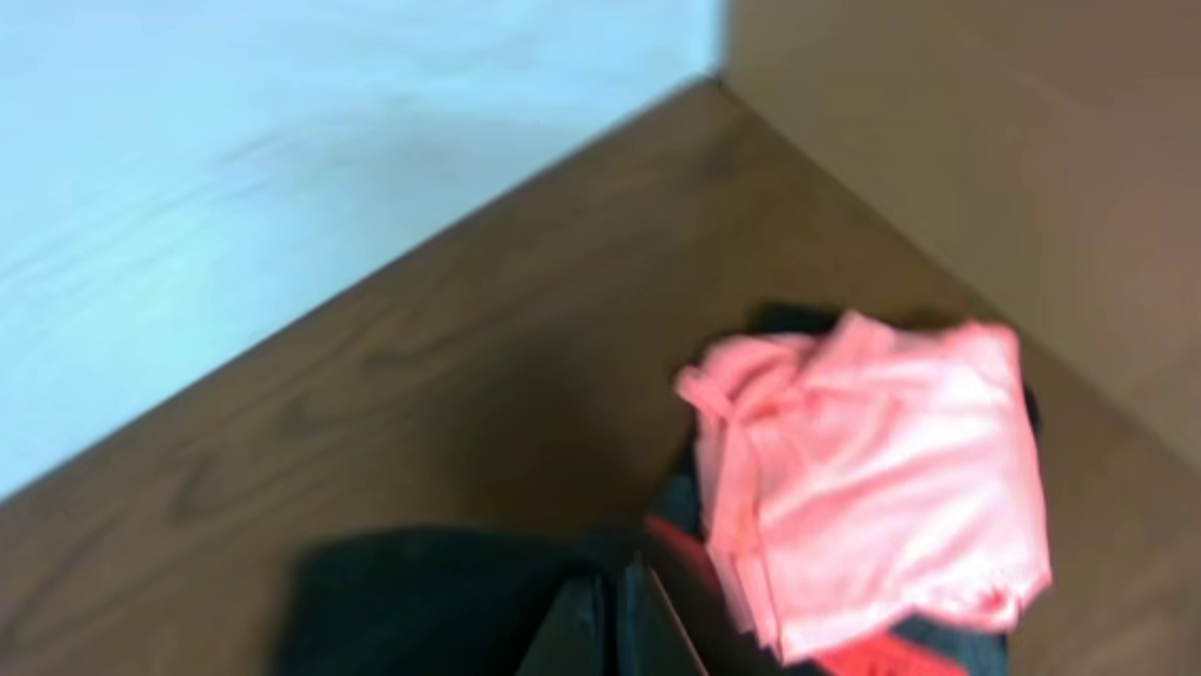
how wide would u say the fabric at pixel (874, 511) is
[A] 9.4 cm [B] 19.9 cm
[B]
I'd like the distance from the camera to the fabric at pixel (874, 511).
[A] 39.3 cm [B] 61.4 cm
[A]
